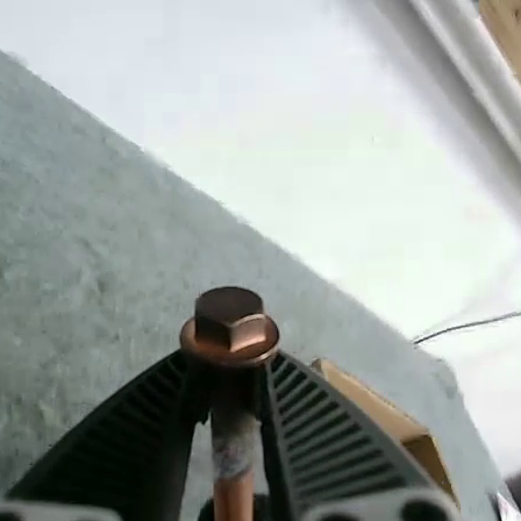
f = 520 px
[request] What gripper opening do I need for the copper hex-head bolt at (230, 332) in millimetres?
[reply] 20
